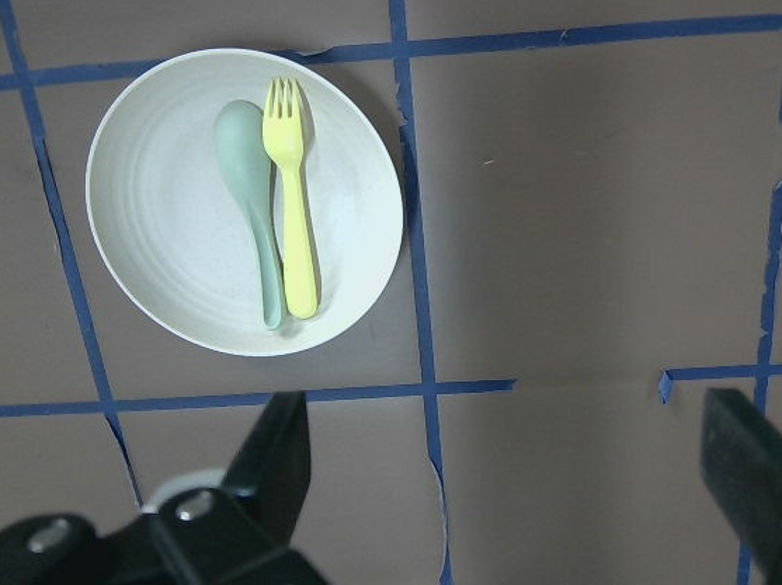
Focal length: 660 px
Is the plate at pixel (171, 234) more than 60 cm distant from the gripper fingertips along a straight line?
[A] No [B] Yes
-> [A]
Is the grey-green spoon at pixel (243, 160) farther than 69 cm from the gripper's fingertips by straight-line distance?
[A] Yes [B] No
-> [B]
